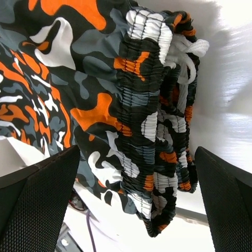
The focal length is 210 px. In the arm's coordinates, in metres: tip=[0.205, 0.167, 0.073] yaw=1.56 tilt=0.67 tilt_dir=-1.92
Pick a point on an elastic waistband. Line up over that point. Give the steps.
Elastic waistband: pixel (145, 132)
Going straight down, the gripper lands at: (136, 151)
Gap right in the picture ≈ 0.010 m
Gap up in the picture ≈ 0.024 m
Picture right, in the arm's axes = (cos(yaw), sin(yaw)) = (cos(1.56), sin(1.56)) = (0.011, 1.000)
Picture up, in the arm's axes = (-sin(yaw), cos(yaw)) = (-1.000, 0.011)
Move = gap right * picture right + gap up * picture up = 0.010 * (0.011, 1.000) + 0.024 * (-1.000, 0.011) = (-0.024, 0.010) m
New position = tip + move = (0.205, 0.167) + (-0.024, 0.010) = (0.181, 0.177) m
Distance to move = sqrt((-0.024)^2 + 0.010^2) = 0.026 m
Already lined up (within 0.02 m)? 0.026 >= 0.02, so no
